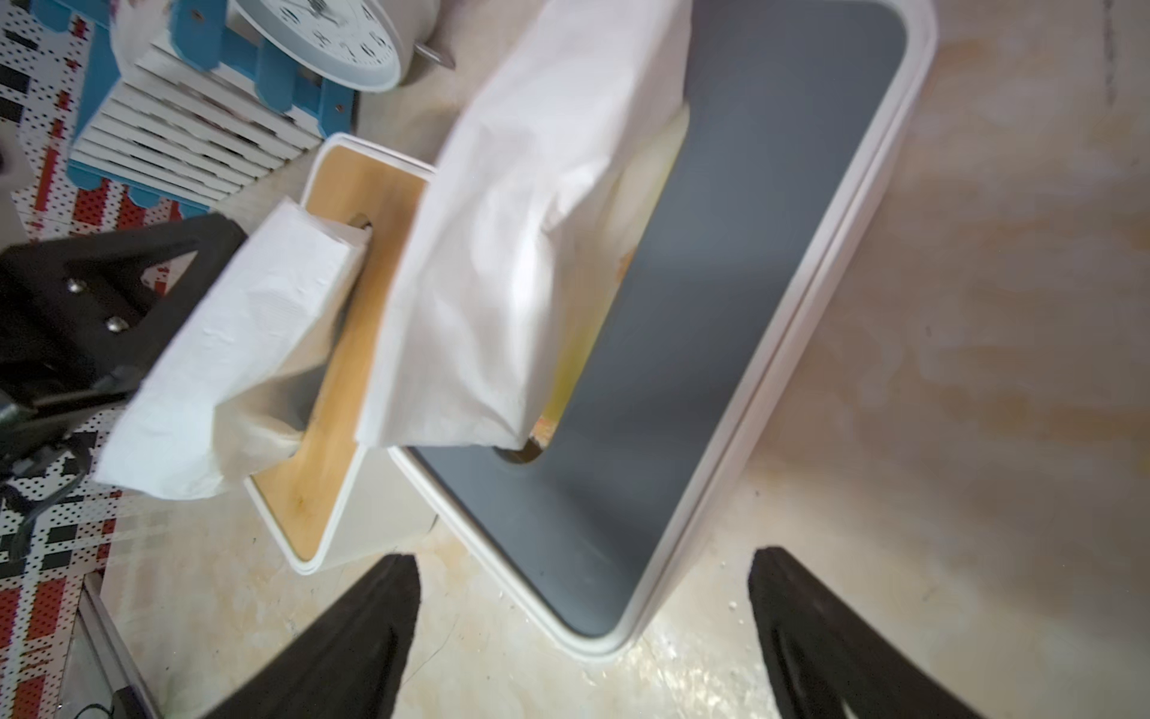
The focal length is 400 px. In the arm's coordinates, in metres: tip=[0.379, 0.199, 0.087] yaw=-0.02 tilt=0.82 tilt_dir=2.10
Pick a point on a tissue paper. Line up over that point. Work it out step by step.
Tissue paper: at (213, 420)
Going straight down, the gripper lands at: (604, 569)
Error right in the picture: about -0.143 m
Error up in the picture: about 0.037 m
Picture right, in the arm's axes = (cos(yaw), sin(yaw)) = (cos(-0.02), sin(-0.02)) = (1.000, -0.020)
Picture up, in the arm's axes = (-sin(yaw), cos(yaw)) = (0.020, 1.000)
Move = error right * picture right + error up * picture up = -0.143 * (1.000, -0.020) + 0.037 * (0.020, 1.000) = (-0.142, 0.040) m
Goal = tip + move = (0.379, 0.199) + (-0.142, 0.040) = (0.237, 0.239) m
Length of the move = sqrt((-0.142)^2 + 0.040^2) = 0.148 m
Lined up already (within 0.02 m)? 0.148 >= 0.02, so no
